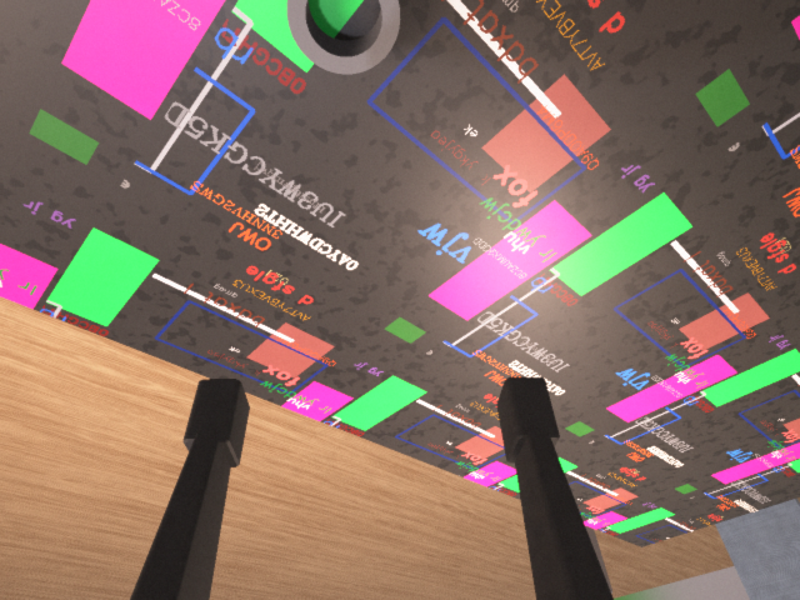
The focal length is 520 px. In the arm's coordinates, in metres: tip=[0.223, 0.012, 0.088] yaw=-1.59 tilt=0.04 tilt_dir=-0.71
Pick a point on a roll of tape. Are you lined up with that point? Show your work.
Roll of tape: at (344, 50)
Going straight down, the gripper lands at: (366, 74)
Error right in the image: about -0.010 m
Error up in the image: about 0.016 m
Image right, in the arm's axes = (cos(yaw), sin(yaw)) = (cos(-1.59), sin(-1.59)) = (-0.019, -1.000)
Image up, in the arm's axes = (-sin(yaw), cos(yaw)) = (1.000, -0.019)
Move = error right * image right + error up * image up = -0.010 * (-0.019, -1.000) + 0.016 * (1.000, -0.019) = (0.016, 0.010) m
Goal = tip + move = (0.223, 0.012) + (0.016, 0.010) = (0.239, 0.022) m
Length of the move = sqrt(0.016^2 + 0.010^2) = 0.019 m
Lined up (within 0.02 m)? 0.019 < 0.02, so yes
